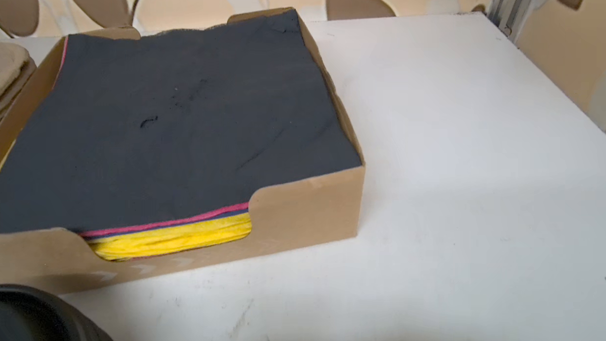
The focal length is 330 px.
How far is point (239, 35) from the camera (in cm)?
28.4
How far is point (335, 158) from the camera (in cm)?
17.7
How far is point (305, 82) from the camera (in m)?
0.23
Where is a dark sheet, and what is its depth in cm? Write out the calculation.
Pixel: (179, 119)
Edge pixels: (16, 141), (331, 101)
Span in pixels = √((331 - 16)² + (141 - 101)²) = 318 px
Real span ≈ 20.2 cm
Depth = focal length × real span / span in pixels = 330 × 20.2 / 318 = 21.0 cm
